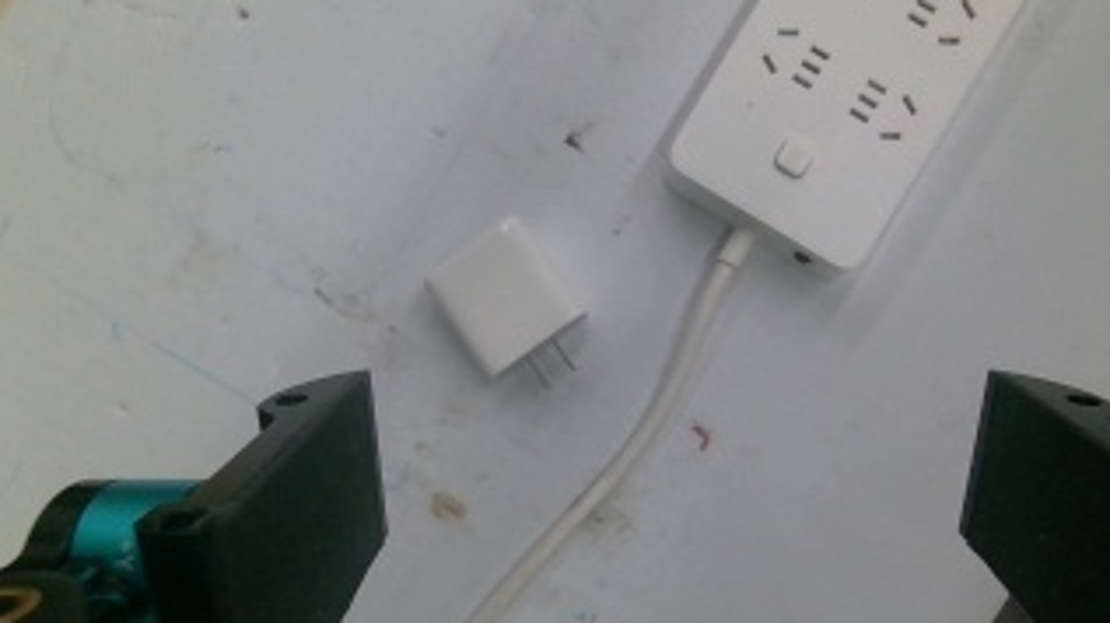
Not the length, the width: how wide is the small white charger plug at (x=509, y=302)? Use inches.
1.8 in wide.
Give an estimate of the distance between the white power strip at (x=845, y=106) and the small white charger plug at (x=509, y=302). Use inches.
The distance is about 5.9 in.
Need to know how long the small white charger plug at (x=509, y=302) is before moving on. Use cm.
Roughly 6.7 cm.
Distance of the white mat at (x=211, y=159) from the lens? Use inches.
13.1 in from the camera.
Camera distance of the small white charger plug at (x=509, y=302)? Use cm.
30.2 cm.
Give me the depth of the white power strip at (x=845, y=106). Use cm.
Maybe 29.0 cm.
